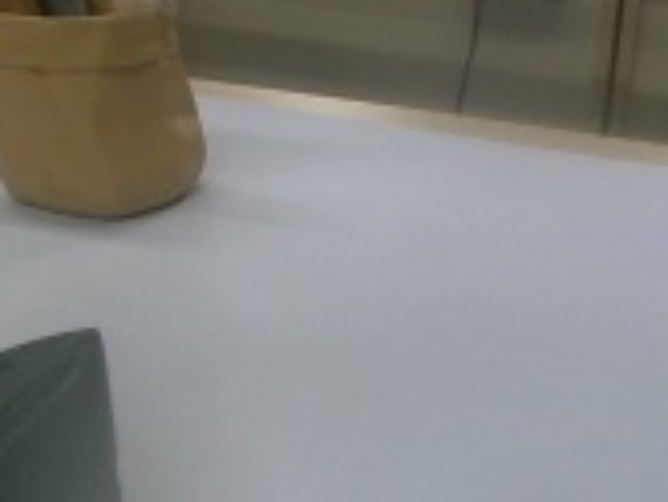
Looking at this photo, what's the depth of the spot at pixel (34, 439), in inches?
Somewhere near 3.0in.
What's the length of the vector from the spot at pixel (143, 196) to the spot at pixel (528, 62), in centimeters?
Just about 127.8cm.
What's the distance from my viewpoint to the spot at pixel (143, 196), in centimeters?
36.6cm or so.
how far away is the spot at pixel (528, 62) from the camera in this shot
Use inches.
That's 60.4in.
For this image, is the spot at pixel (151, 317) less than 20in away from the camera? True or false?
true
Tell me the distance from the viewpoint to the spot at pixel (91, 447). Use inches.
It's about 3.4in away.
